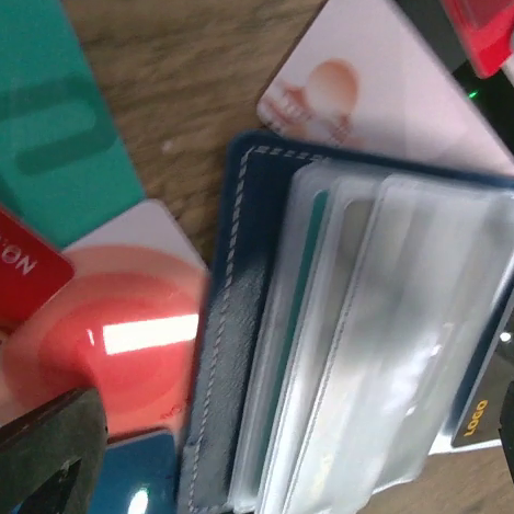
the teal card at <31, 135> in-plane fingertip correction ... Left 4.6 cm, then up 6.0 cm.
